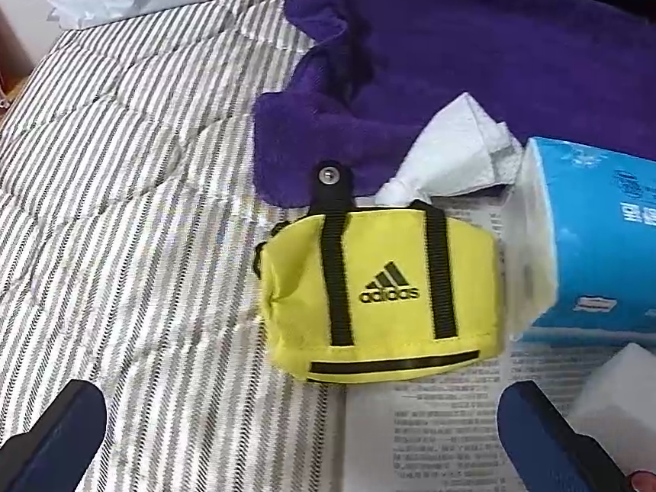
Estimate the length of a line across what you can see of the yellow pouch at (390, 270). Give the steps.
True size ≈ 10.7 cm
Edges: (258, 279), (500, 263)
Size in the image = √((500 - 258)² + (279 - 263)²) = 243 px
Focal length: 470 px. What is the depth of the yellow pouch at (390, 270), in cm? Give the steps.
Distance from the camera = focal length · true size / size in the image = 470 · 10.7 / 243 = 20.7 cm
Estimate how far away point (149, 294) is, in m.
0.23
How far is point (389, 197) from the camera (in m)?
0.22
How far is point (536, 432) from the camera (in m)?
0.09
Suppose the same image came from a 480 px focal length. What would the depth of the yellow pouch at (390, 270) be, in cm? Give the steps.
Distance from the camera = focal length · true size / size in the image = 480 · 10.7 / 243 = 21.1 cm
